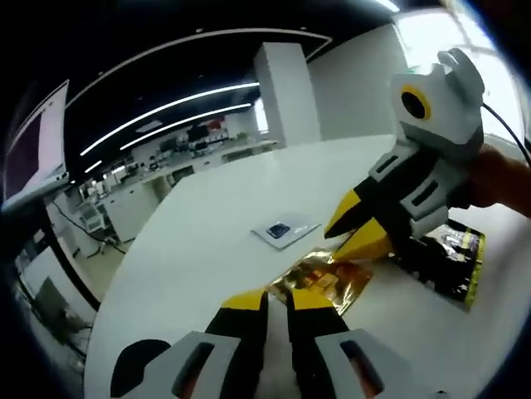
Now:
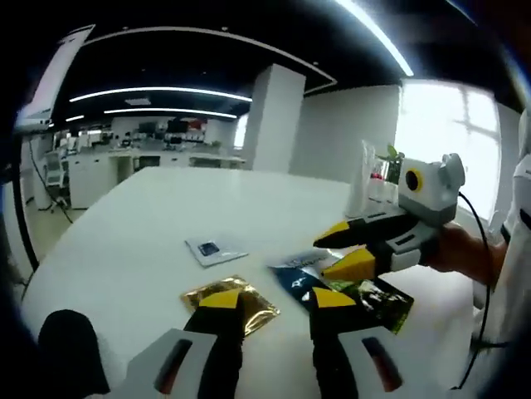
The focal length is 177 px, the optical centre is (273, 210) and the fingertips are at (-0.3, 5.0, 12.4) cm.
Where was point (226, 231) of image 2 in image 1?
[286, 210]
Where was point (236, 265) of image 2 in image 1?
[312, 238]
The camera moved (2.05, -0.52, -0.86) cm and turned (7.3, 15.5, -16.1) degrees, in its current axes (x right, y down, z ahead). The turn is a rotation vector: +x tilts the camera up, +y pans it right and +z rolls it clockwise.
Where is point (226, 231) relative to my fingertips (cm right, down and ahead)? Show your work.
Match in image 1: (286, 210)
Lens distortion: too large to triangulate
Depth by eye ≈ 25.6 cm
Right of the camera ≈ -7.0 cm
Down from the camera ≈ 3.2 cm
From the fingertips = (right, down, depth) - fingertips = (-7.0, 3.2, 25.6) - (-0.3, 5.0, 12.4) = (-6.7, -1.8, 13.2) cm
Would the fingertips close on that exact spot? no
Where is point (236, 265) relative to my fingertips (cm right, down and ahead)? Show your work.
Match in image 1: (312, 238)
Lens distortion: too large to triangulate
Depth by eye ≈ 18.5 cm
Right of the camera ≈ -4.1 cm
Down from the camera ≈ 6.1 cm
From the fingertips = (right, down, depth) - fingertips = (-4.1, 6.1, 18.5) - (-0.3, 5.0, 12.4) = (-3.8, 1.1, 6.1) cm
Would the fingertips close on that exact spot? no
